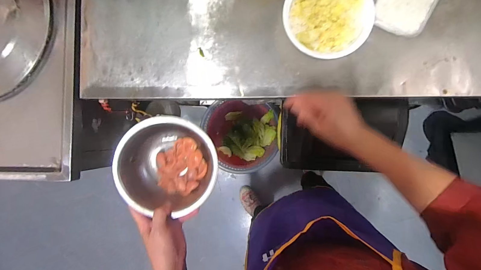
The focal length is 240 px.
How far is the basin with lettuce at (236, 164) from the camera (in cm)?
104.0
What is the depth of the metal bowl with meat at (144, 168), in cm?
42.9
